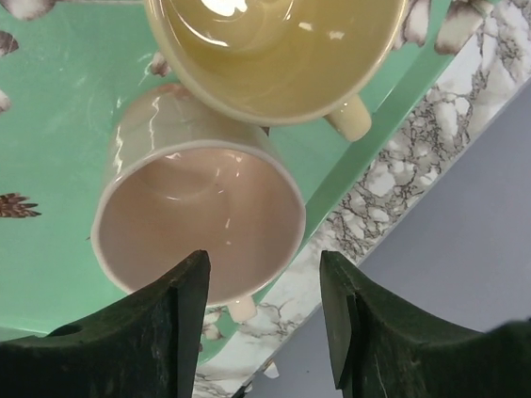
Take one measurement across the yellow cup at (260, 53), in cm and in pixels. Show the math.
Actual size ≈ 7.2 cm
Endpoints: (165, 53), (387, 53)
Size in pixels = 387 − 165 = 222 px
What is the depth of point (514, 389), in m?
0.034
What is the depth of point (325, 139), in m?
0.250
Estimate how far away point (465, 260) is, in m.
0.300
